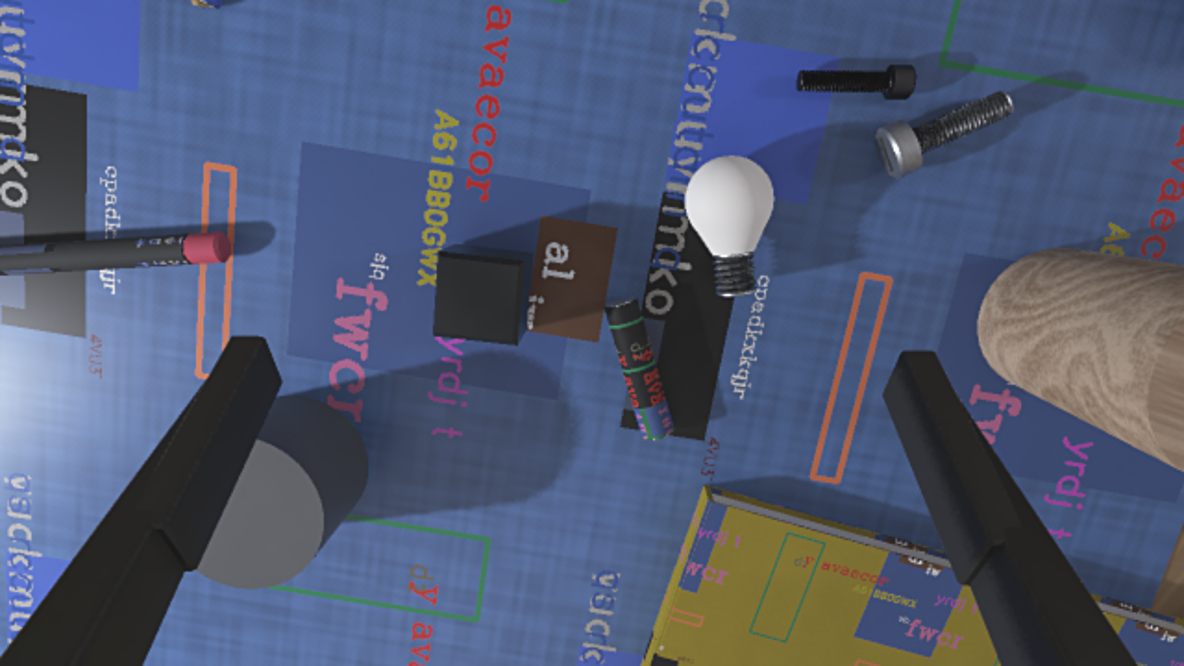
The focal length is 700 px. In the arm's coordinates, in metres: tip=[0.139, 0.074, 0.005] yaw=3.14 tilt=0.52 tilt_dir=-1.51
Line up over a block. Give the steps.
Block: pixel (481, 295)
Going straight down, the gripper lands at: (598, 280)
Gap right in the picture ~ -0.032 m
Gap up in the picture ~ -0.001 m
Picture right, in the arm's axes = (cos(yaw), sin(yaw)) = (cos(3.14), sin(3.14)) = (-1.000, 0.002)
Picture up, in the arm's axes = (-sin(yaw), cos(yaw)) = (-0.002, -1.000)
Move = gap right * picture right + gap up * picture up = -0.032 * (-1.000, 0.002) + (-0.001) * (-0.002, -1.000) = (0.032, 0.001) m
New position = tip + move = (0.139, 0.074) + (0.032, 0.001) = (0.171, 0.075) m
Distance to move = sqrt(0.032**2 + 0.001**2) = 0.032 m
Already lined up (within 0.02 m)? 0.032 >= 0.02, so no
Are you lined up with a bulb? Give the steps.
Bulb: pixel (731, 217)
Going straight down, the gripper lands at: (598, 280)
Gap right in the picture ~ 0.035 m
Gap up in the picture ~ 0.022 m
Picture right, in the arm's axes = (cos(yaw), sin(yaw)) = (cos(3.14), sin(3.14)) = (-1.000, 0.002)
Picture up, in the arm's axes = (-sin(yaw), cos(yaw)) = (-0.002, -1.000)
Move = gap right * picture right + gap up * picture up = 0.035 * (-1.000, 0.002) + 0.022 * (-0.002, -1.000) = (-0.035, -0.022) m
New position = tip + move = (0.139, 0.074) + (-0.035, -0.022) = (0.104, 0.052) m
Distance to move = sqrt((-0.035)**2 + (-0.022)**2) = 0.041 m
Lined up (within 0.02 m)? 0.041 >= 0.02, so no
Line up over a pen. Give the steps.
Pen: pixel (113, 254)
Going straight down, the gripper lands at: (598, 280)
Gap right in the picture ~ -0.146 m
Gap up in the picture ~ 0.006 m
Picture right, in the arm's axes = (cos(yaw), sin(yaw)) = (cos(3.14), sin(3.14)) = (-1.000, 0.002)
Picture up, in the arm's axes = (-sin(yaw), cos(yaw)) = (-0.002, -1.000)
Move = gap right * picture right + gap up * picture up = -0.146 * (-1.000, 0.002) + 0.006 * (-0.002, -1.000) = (0.146, -0.006) m
New position = tip + move = (0.139, 0.074) + (0.146, -0.006) = (0.285, 0.068) m
Distance to move = sqrt(0.146**2 + (-0.006)**2) = 0.146 m
Already lined up (within 0.02 m)? 0.146 >= 0.02, so no
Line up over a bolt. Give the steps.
Bolt: pixel (863, 82)
Going straight down, the gripper lands at: (598, 280)
Gap right in the picture ~ 0.072 m
Gap up in the picture ~ 0.059 m
Picture right, in the arm's axes = (cos(yaw), sin(yaw)) = (cos(3.14), sin(3.14)) = (-1.000, 0.002)
Picture up, in the arm's axes = (-sin(yaw), cos(yaw)) = (-0.002, -1.000)
Move = gap right * picture right + gap up * picture up = 0.072 * (-1.000, 0.002) + 0.059 * (-0.002, -1.000) = (-0.072, -0.059) m
New position = tip + move = (0.139, 0.074) + (-0.072, -0.059) = (0.067, 0.015) m
Distance to move = sqrt((-0.072)**2 + (-0.059)**2) = 0.093 m
Already lined up (within 0.02 m)? 0.093 >= 0.02, so no
